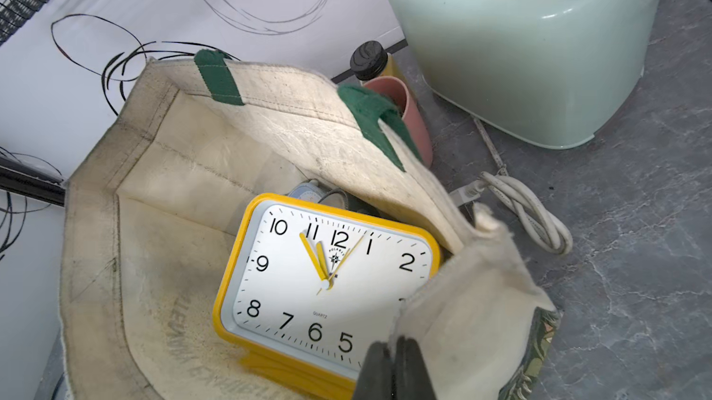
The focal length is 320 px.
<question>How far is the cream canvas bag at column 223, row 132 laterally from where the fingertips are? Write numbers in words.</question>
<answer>Eighteen centimetres left</answer>
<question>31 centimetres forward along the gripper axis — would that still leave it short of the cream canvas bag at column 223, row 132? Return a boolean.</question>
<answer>False</answer>
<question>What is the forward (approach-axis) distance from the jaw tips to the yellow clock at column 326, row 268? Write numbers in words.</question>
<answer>Eleven centimetres</answer>
